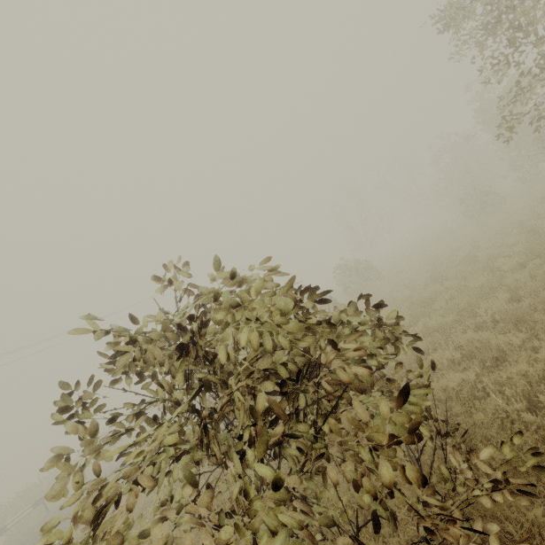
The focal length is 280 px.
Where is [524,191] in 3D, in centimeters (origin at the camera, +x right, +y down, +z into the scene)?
(1528, -488, 1700)

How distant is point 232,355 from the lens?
209 cm

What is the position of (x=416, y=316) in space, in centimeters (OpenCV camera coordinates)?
(442, 136, 865)

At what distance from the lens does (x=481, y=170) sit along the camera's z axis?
79.8 feet

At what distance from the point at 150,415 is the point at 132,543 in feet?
73.6

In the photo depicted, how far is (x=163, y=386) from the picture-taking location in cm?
260

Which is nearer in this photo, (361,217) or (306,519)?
(306,519)

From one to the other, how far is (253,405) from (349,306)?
1.39 m

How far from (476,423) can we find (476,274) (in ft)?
23.8

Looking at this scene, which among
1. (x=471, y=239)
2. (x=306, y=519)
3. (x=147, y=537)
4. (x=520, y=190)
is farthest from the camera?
(x=520, y=190)

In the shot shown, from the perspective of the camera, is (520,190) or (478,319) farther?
(520,190)

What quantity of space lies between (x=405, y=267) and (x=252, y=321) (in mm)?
17824

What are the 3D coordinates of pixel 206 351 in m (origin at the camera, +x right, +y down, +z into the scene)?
(-0.52, 0.62, 2.24)

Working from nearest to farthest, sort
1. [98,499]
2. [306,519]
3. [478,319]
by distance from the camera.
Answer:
[98,499] < [306,519] < [478,319]

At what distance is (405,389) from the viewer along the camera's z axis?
165 centimetres

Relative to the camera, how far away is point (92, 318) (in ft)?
7.31

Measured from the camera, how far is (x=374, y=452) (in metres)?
1.71

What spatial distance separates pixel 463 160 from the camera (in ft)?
89.0

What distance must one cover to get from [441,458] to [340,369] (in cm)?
270

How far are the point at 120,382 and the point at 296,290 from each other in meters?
2.16
